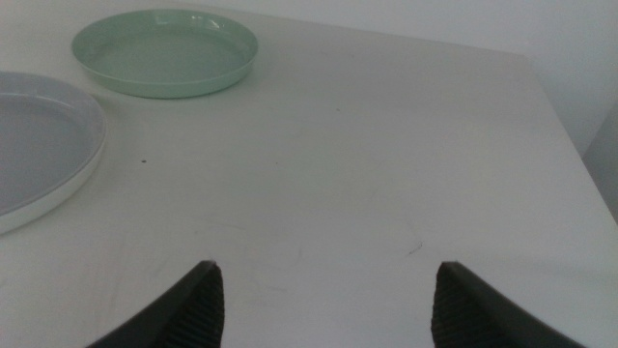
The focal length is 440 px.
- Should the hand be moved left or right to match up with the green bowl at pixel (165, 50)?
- left
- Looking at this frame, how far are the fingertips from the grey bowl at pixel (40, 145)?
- 305 mm
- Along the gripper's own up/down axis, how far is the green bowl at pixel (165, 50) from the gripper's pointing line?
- up 30 mm
